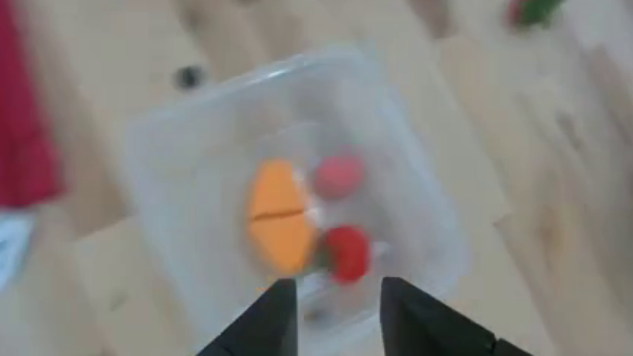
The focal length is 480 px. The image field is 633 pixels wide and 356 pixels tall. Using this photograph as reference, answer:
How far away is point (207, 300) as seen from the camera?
32.6 centimetres

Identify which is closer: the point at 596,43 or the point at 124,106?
the point at 124,106

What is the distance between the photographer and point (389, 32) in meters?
0.401

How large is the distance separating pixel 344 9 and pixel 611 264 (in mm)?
299

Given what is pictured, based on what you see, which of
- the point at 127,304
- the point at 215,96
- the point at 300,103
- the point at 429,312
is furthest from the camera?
the point at 300,103

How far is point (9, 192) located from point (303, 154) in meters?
0.199

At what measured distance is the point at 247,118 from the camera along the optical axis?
0.360 metres

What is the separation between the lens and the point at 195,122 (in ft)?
1.144

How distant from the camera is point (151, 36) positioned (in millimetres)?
358

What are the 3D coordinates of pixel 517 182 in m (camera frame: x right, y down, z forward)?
(0.161, 0.004, 0.397)

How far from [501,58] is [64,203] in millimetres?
359

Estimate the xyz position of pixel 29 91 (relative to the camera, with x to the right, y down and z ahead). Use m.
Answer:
(-0.197, -0.059, 0.324)

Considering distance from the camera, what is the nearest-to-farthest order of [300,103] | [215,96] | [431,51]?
[215,96]
[300,103]
[431,51]

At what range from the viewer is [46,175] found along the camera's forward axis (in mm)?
314

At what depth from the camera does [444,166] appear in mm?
386

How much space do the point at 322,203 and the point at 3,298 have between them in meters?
0.224

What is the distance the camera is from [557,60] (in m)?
0.431

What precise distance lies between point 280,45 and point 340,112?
6.9 centimetres

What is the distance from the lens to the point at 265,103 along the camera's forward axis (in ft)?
1.198

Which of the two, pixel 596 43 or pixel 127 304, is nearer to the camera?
pixel 127 304

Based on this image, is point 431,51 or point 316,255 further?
point 431,51

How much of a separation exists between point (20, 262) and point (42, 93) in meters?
0.118

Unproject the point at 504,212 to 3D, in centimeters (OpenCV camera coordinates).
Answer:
(14.8, 2.8, 38.9)
